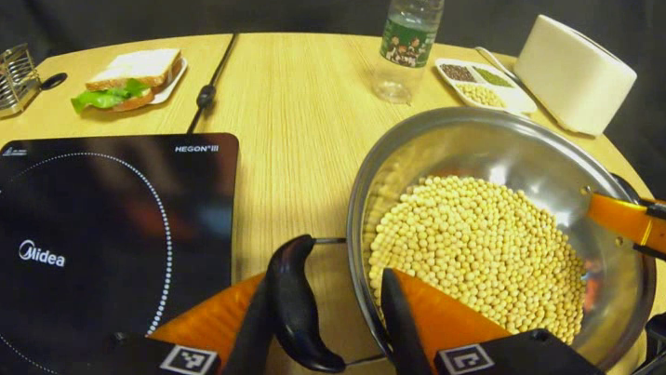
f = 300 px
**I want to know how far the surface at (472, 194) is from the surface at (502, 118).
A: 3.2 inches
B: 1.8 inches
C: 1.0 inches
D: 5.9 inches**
A: 3.2 inches

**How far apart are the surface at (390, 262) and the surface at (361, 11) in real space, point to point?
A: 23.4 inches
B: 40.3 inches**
A: 23.4 inches

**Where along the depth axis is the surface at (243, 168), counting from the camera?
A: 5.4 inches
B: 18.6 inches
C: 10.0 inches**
C: 10.0 inches

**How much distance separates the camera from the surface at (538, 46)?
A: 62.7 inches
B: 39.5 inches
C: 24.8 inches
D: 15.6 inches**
D: 15.6 inches

